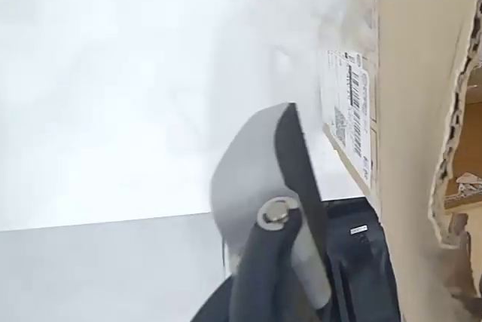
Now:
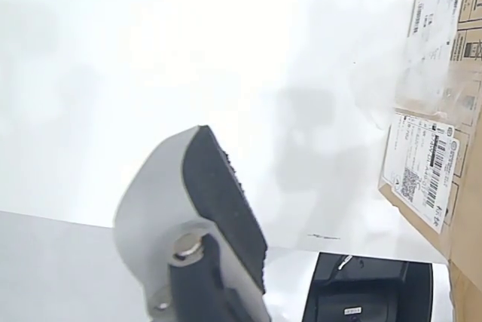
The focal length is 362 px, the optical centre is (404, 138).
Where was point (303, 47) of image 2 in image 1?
out of view
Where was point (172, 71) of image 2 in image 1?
[16, 44]
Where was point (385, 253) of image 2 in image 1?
[350, 192]
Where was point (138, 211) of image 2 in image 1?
moved
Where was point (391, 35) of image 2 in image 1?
out of view
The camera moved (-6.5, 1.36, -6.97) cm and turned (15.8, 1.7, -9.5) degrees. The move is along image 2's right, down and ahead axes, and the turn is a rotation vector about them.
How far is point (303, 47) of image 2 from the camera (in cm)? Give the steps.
In image 1: out of view, so can't triangulate
Depth ≈ 34.7 cm
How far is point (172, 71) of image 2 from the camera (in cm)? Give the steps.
In image 1: (16, 44)
Lens distortion: too large to triangulate
Depth ≈ 30.7 cm
